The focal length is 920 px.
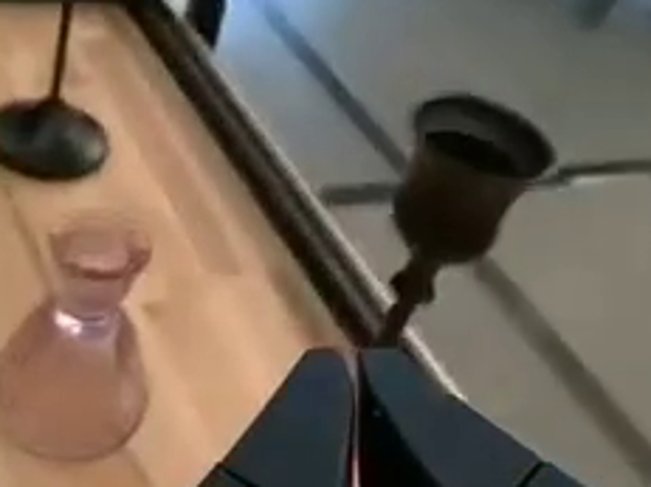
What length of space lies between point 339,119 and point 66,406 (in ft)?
7.294

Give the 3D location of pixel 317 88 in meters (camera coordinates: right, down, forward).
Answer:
(-0.028, -0.440, 2.636)

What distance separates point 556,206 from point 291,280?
214.2cm

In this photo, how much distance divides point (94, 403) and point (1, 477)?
46 millimetres

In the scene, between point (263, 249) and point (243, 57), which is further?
point (243, 57)

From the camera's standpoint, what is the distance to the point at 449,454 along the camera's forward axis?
79 mm

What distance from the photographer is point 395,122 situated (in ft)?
8.626

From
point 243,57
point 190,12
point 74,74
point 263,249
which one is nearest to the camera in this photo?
point 263,249

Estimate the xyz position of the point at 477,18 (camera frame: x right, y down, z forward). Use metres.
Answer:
(0.541, -0.810, 3.363)

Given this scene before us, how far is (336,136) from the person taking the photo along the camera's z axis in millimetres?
2483

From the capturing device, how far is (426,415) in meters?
0.088

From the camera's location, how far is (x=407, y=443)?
0.083 m

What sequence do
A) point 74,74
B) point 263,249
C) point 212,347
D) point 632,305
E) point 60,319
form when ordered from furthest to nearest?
point 632,305, point 74,74, point 263,249, point 212,347, point 60,319

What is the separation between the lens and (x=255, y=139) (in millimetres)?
572

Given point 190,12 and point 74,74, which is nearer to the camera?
point 74,74

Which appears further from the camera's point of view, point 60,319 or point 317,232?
point 317,232

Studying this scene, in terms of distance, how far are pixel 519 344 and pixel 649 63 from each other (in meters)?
1.868

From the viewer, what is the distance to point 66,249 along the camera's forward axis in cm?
34.5

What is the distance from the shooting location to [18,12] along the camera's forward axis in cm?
62.6

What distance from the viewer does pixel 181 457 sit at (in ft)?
1.274

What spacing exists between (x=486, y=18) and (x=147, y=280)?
10.212 ft

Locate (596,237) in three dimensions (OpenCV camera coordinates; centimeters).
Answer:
(71.1, -1.5, 248.8)

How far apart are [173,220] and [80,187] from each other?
55mm
